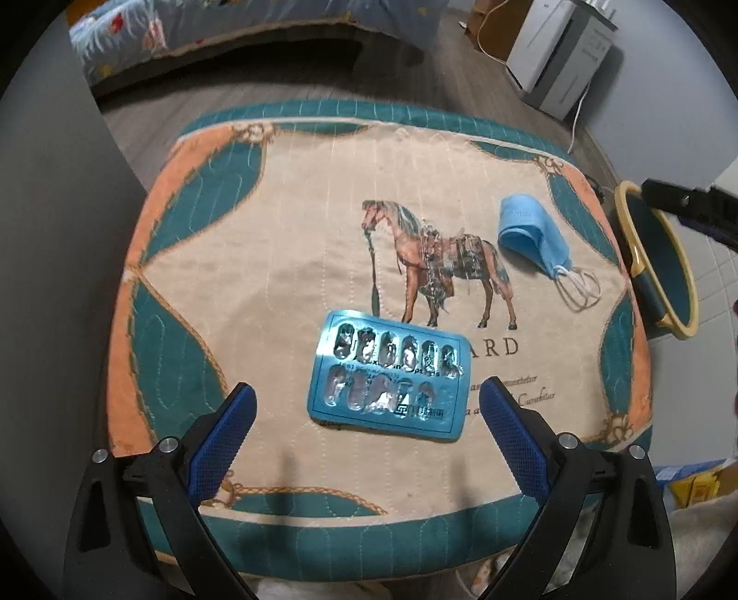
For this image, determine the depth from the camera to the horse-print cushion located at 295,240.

That's 19.7 centimeters.

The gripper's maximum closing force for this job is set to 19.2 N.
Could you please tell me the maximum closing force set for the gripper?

The maximum closing force is set to 19.2 N.

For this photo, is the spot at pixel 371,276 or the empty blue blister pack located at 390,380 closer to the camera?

The empty blue blister pack located at 390,380 is closest.

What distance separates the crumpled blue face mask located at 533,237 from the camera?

19.4 centimeters.

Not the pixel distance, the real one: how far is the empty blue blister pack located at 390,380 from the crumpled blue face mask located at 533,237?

Roughly 15.6 centimeters.

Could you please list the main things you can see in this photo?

I can see a blister pack, a face mask, a padded surface with a horse print, part of a bed, a bin and the gripper's jaws.

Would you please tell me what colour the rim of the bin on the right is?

The rim of the bin is yellow.

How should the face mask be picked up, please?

Gently, by the ear loops.

